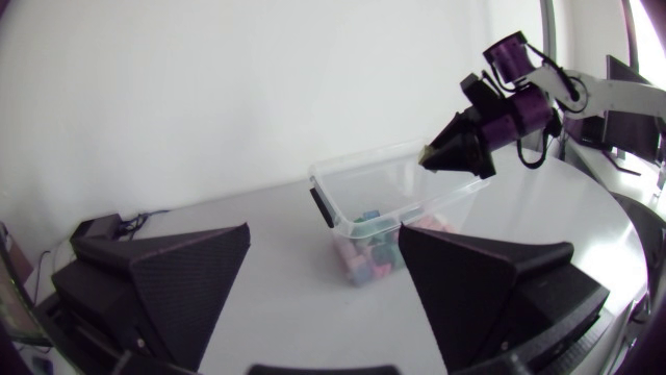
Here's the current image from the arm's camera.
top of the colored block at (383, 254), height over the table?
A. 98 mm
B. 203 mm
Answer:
A. 98 mm
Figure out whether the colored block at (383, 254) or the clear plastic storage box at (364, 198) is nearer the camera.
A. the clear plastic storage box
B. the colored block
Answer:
B. the colored block
